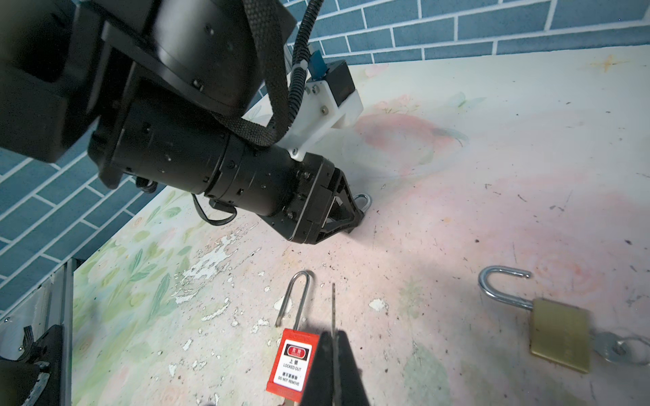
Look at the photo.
For this photo, is the point at (164,130) or the point at (295,365) closer to the camera? Use a full sentence.

Between the point at (164,130) and the point at (295,365), the lens is nearest to the point at (164,130).

What's the depth of the point at (499,306) in this frame? Use a full sentence.

Along the camera's viewing axis, the point at (499,306) is 17.6 cm out.

Say whether the point at (523,293) sits closer to the lens than the point at (126,15) does. Return a boolean.

False

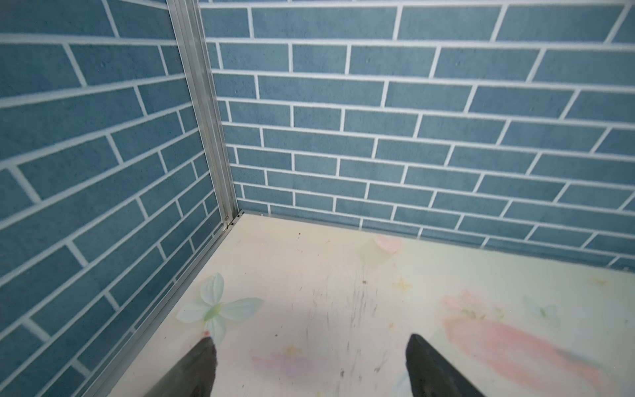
For this photo, is the point at (555,164) or the point at (172,344) closer to the camera? Use a full sentence.

Between the point at (555,164) and the point at (172,344), the lens is nearest to the point at (172,344).

What's the depth of the point at (114,331) in this frame? Use a full sentence.

Along the camera's viewing axis, the point at (114,331) is 30.9 cm out.

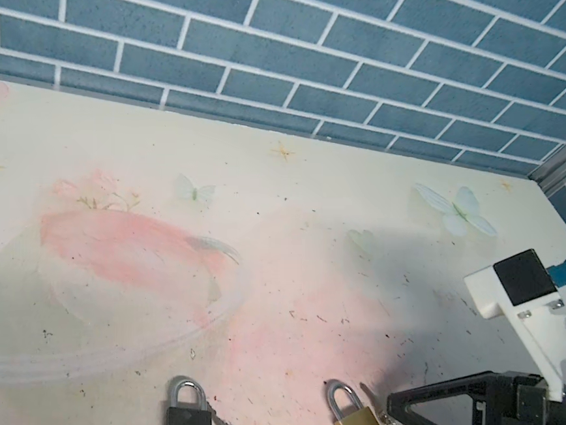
For this photo, is the point at (4,177) or the point at (273,173) closer to the camera? Use a full sentence.

Between the point at (4,177) and the point at (273,173), the lens is nearest to the point at (4,177).

What's the depth of the point at (296,264) in this frame? Use a full sentence.

Along the camera's viewing axis, the point at (296,264) is 44.7 cm out.

